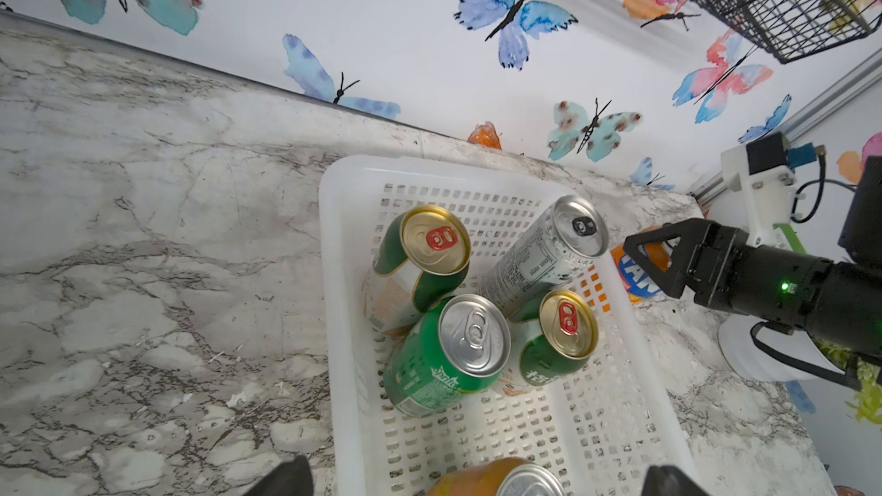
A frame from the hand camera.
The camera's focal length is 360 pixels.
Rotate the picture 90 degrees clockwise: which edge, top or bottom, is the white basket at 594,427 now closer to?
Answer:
bottom
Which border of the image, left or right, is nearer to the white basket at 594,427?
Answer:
right
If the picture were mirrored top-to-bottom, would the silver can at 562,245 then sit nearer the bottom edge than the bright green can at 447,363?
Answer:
yes
